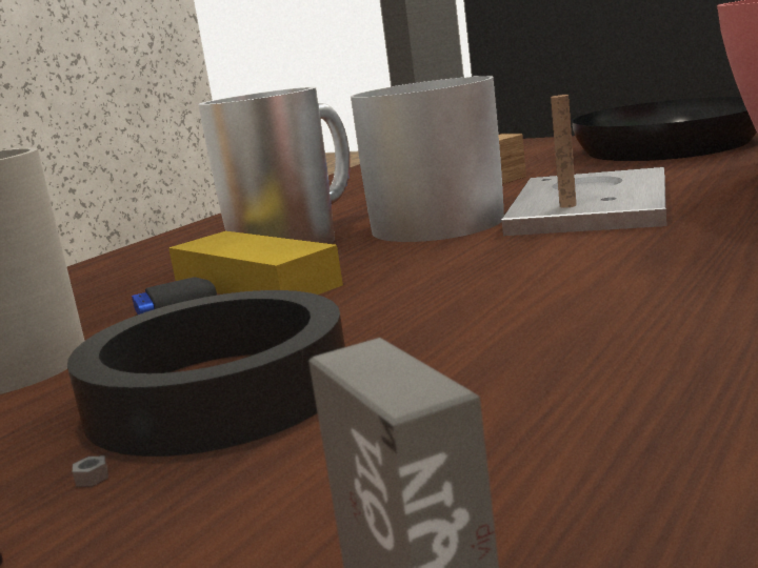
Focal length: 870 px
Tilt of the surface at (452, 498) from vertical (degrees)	0
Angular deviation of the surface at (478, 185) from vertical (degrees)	1
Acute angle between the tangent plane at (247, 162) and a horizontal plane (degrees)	89
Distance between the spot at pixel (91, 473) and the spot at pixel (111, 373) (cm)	3.6
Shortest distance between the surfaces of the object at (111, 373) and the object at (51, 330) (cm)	4.0
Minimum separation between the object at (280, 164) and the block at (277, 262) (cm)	0.9
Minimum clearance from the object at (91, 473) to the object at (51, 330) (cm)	10.2
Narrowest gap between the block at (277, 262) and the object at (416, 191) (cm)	7.4
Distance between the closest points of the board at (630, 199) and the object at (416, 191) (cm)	0.6
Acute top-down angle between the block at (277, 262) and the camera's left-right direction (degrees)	47
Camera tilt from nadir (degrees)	74
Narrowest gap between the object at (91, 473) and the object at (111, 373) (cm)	1.0
